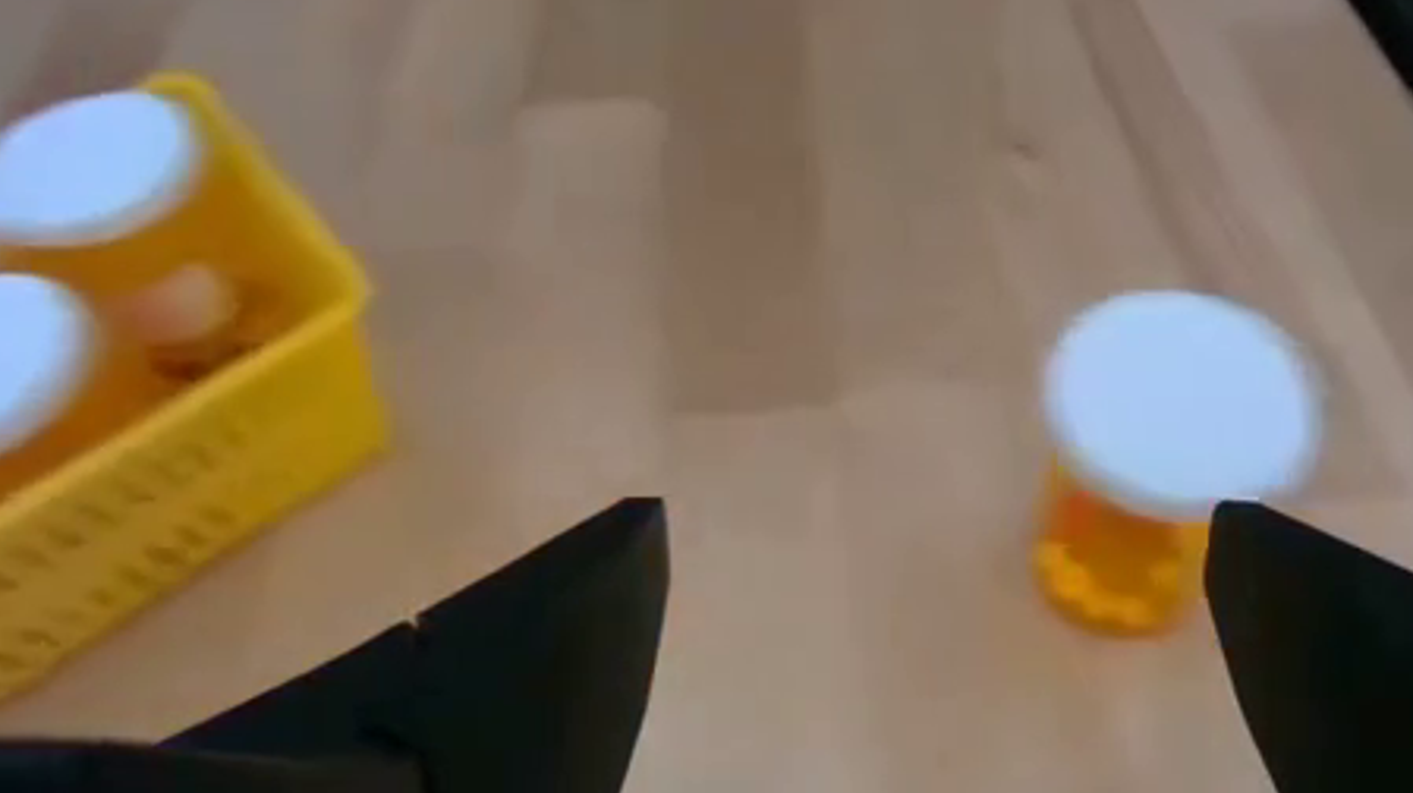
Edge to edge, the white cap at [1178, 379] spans 4.4 centimetres.
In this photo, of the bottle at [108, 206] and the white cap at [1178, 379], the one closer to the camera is the white cap.
